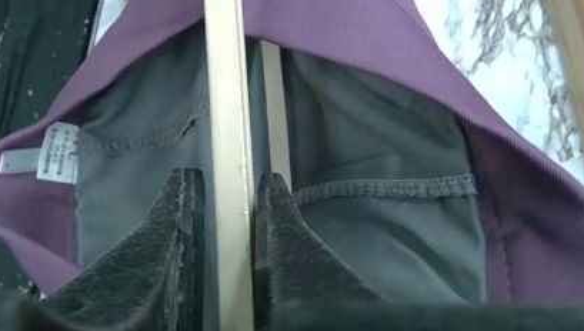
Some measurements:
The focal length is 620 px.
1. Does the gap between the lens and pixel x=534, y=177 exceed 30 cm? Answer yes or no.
No
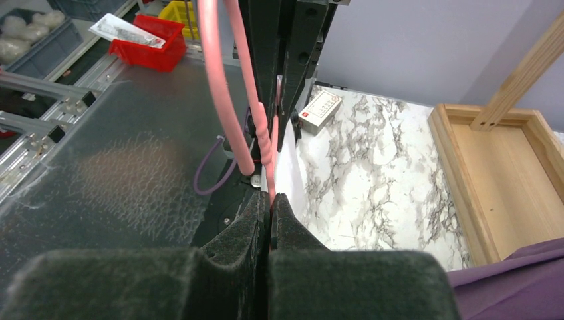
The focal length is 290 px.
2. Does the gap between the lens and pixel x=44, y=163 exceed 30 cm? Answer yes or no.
Yes
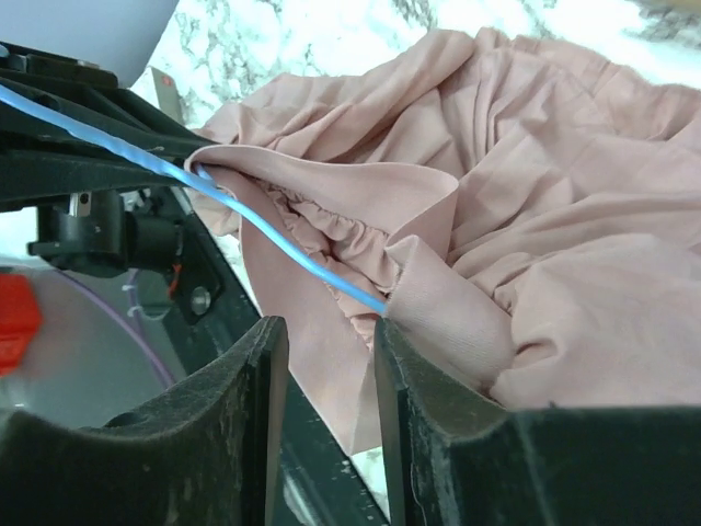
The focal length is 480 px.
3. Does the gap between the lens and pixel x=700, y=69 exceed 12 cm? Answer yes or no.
Yes
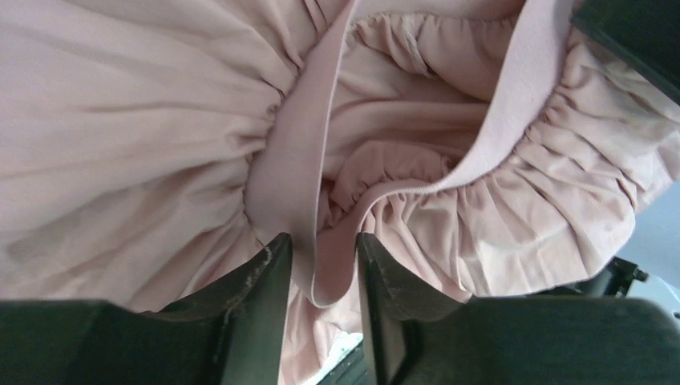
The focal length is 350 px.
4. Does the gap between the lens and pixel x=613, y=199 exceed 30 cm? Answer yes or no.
No
